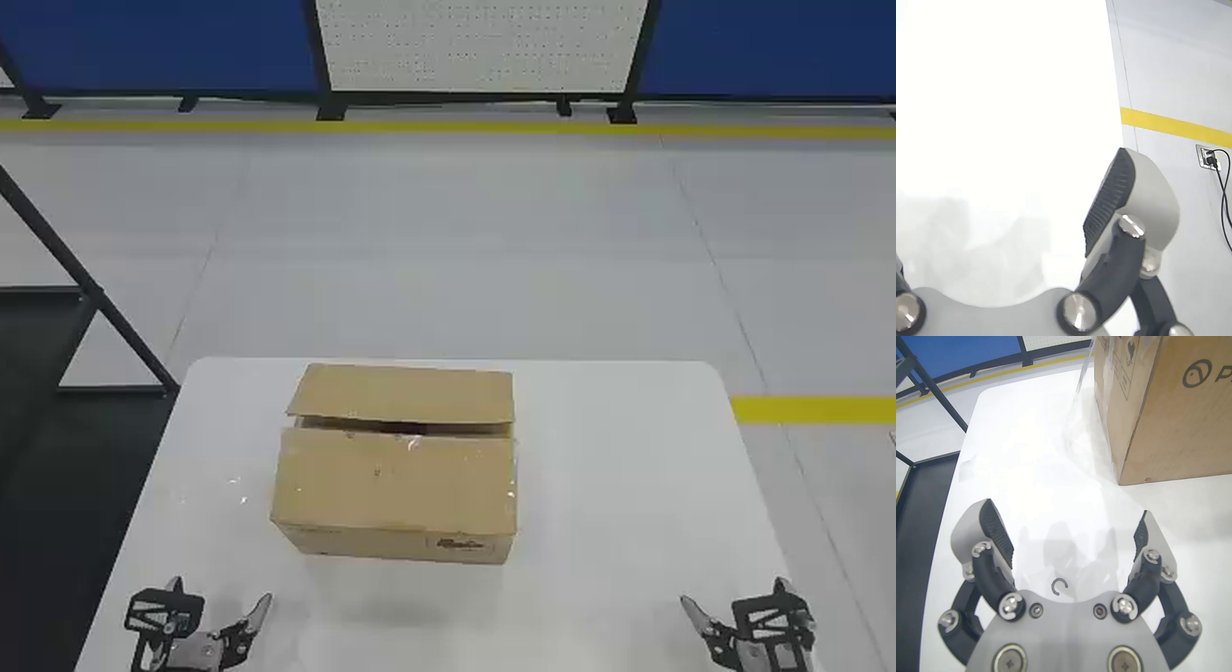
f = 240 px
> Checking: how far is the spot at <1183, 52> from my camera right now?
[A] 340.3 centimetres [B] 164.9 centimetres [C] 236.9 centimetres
B
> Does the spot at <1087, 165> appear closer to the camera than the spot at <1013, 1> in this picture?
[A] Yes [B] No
A
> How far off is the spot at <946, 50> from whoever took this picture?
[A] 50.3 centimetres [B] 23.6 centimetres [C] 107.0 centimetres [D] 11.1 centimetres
B
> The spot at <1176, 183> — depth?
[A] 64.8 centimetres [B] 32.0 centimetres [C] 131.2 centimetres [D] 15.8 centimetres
C
